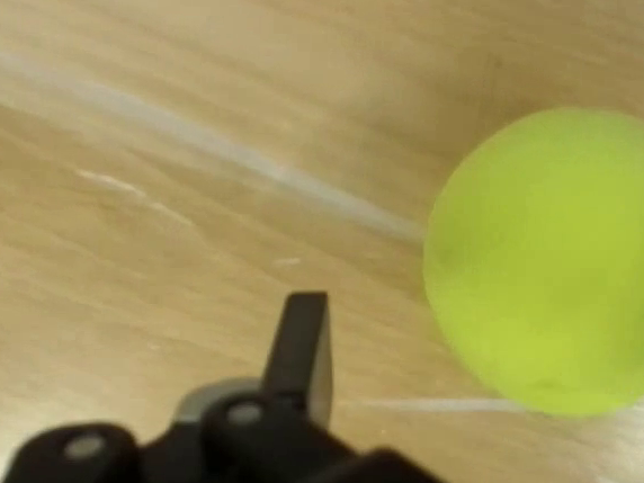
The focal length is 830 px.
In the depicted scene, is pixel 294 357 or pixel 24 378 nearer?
pixel 294 357

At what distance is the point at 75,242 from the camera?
0.20 m

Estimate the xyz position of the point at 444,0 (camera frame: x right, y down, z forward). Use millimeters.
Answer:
(27, -52, 179)

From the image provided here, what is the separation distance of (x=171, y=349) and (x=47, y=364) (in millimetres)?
31

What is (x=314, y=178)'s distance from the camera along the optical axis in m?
0.19

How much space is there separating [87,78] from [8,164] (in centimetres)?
2.7

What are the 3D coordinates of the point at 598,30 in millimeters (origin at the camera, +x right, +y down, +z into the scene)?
(60, -46, 176)

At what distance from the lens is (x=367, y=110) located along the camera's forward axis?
0.612ft

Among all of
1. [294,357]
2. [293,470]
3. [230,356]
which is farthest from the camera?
[230,356]

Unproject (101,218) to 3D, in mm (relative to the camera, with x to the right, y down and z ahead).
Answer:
(-50, -5, 199)

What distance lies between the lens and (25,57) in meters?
0.19

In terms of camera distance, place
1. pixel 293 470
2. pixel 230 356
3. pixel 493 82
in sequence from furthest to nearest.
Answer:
1. pixel 230 356
2. pixel 493 82
3. pixel 293 470

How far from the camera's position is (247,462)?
0.10m

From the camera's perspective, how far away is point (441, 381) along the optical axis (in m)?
0.20

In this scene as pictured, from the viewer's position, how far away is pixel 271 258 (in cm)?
19.7

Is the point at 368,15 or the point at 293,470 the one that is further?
the point at 368,15

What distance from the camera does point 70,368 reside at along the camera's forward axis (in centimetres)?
21.0

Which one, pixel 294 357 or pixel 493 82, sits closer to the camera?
pixel 294 357

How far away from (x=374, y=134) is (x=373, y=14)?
0.084ft

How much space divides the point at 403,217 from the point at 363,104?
0.088 feet

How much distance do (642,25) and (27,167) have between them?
5.50 inches

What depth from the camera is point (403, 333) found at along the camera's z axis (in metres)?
0.20
